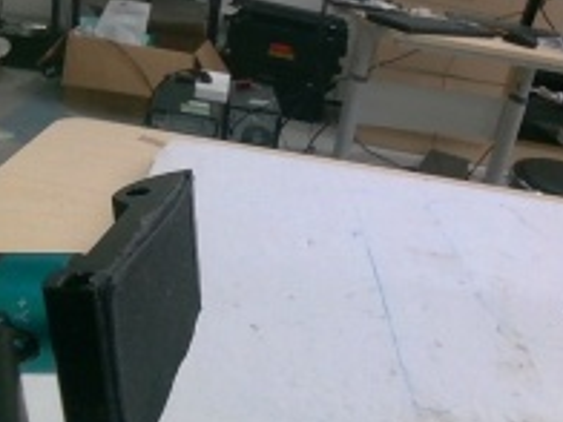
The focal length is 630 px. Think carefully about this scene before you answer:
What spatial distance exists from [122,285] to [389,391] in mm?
187

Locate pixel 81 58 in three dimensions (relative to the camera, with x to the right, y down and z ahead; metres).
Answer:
(-0.796, -0.614, 2.545)

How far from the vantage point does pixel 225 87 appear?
1.72 m

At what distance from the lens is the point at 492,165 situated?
2.14 metres

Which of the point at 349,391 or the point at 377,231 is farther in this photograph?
the point at 377,231

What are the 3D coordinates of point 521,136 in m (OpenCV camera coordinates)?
(1.022, -0.318, 2.573)

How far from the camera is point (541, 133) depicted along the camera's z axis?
256.5 cm

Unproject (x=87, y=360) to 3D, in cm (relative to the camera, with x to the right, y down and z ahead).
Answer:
(-2.2, 1.7, 7.2)

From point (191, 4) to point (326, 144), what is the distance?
102.0 centimetres

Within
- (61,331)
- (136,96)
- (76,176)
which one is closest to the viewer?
(61,331)

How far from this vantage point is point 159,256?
0.286 feet

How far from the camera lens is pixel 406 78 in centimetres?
266.5

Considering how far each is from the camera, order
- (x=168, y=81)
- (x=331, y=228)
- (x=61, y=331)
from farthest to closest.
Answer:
(x=168, y=81), (x=331, y=228), (x=61, y=331)

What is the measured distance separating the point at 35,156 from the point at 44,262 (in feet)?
1.30

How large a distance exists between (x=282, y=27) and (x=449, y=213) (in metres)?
2.28

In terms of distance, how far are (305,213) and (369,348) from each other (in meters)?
0.13

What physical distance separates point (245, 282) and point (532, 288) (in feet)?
0.53

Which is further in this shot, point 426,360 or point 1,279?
point 426,360

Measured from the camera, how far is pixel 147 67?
8.397 ft

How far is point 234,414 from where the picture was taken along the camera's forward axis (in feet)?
0.71

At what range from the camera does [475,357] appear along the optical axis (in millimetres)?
268

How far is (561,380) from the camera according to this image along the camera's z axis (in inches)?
10.36

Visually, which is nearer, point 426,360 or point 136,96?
point 426,360
